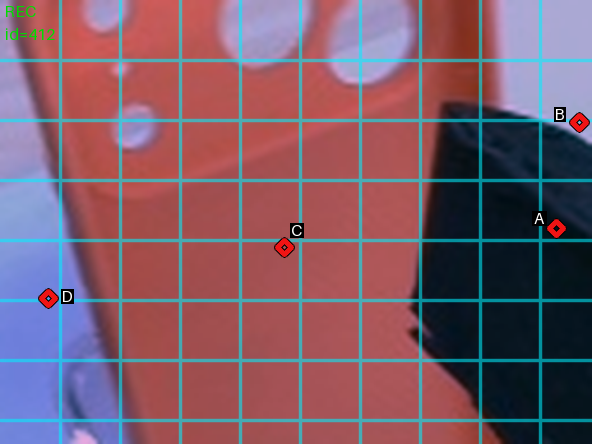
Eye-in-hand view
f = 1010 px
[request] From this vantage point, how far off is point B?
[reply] 30.8 centimeters
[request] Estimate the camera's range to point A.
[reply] 9.3 centimeters
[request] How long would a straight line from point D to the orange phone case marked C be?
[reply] 9.9 centimeters
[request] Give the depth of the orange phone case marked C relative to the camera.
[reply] 17.9 centimeters
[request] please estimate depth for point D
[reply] 25.5 centimeters
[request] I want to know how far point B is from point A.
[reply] 22.4 centimeters
